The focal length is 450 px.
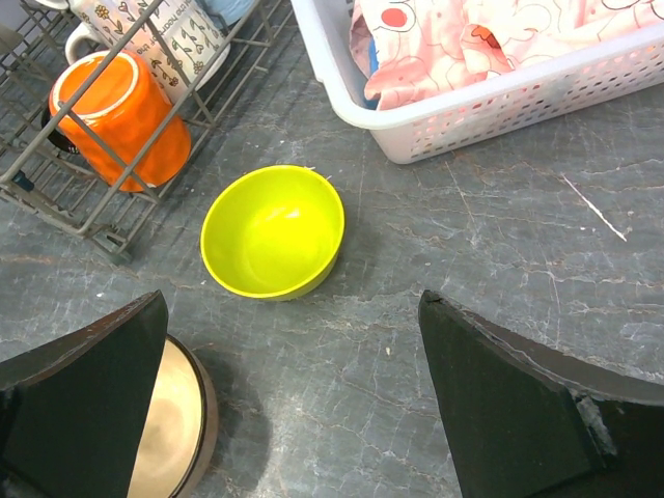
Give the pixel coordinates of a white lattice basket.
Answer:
[523,93]

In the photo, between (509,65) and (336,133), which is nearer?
(509,65)

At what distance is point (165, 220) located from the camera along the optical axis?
0.426m

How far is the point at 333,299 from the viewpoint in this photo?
0.357m

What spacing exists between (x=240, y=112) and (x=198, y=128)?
0.154 ft

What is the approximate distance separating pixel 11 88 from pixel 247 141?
1.300ft

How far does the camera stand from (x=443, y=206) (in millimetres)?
375

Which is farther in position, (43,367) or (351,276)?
(351,276)

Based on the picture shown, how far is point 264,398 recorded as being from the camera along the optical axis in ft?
1.088

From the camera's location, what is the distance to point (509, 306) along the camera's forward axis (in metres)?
0.329

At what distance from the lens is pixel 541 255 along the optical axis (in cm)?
34.2

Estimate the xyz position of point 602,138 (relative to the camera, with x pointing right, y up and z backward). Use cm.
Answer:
(21.5, 8.8, -37.5)

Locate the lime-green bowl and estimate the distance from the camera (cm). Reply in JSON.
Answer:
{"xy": [274, 230], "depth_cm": 38.4}

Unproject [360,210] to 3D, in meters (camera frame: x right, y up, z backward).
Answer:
(0.023, 0.033, -0.388)

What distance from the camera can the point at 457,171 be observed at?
15.22 inches

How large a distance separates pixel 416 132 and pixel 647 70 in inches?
6.92

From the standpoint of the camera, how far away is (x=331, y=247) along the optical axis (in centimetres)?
35.5

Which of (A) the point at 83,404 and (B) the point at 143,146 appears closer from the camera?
(A) the point at 83,404

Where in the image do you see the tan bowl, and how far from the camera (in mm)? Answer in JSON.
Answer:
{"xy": [170, 425], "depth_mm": 325}

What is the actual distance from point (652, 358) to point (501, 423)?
0.268 m
